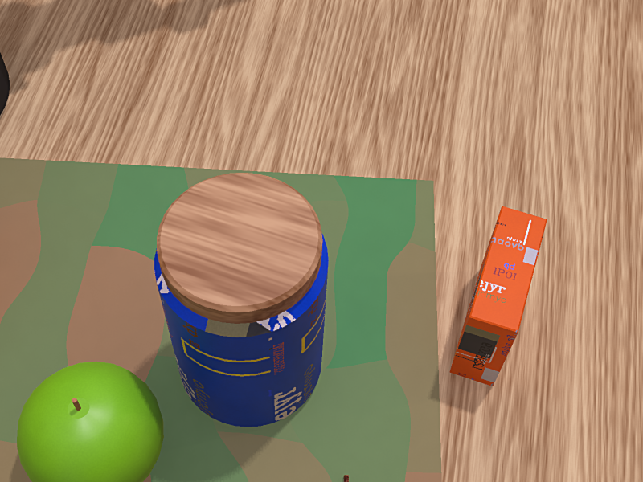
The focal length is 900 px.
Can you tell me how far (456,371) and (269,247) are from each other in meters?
0.173

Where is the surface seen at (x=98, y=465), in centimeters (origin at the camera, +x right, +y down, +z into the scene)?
(-10.9, 11.0, 44.1)

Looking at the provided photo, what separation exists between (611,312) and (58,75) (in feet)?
1.370

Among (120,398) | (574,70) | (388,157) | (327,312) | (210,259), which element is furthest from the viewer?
(574,70)

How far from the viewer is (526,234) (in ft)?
1.659

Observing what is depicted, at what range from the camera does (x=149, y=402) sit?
0.467 meters

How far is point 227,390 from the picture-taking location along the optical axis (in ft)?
1.535

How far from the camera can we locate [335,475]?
50.2 centimetres

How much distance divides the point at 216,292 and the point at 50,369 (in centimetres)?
17.9

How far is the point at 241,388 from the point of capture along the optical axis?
463mm

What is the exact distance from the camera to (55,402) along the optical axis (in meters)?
0.449

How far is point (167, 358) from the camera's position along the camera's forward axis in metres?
0.537

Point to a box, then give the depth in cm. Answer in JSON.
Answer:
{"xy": [499, 296], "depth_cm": 48.4}

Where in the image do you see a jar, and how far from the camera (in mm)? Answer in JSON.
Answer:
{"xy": [243, 296], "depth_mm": 402}

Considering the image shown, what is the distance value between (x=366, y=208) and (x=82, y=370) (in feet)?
0.732

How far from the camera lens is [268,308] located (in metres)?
0.403

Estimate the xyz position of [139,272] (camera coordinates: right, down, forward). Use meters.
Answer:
(-0.115, 0.020, 0.568)

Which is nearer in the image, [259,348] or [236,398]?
[259,348]

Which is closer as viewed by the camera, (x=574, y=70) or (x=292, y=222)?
(x=292, y=222)
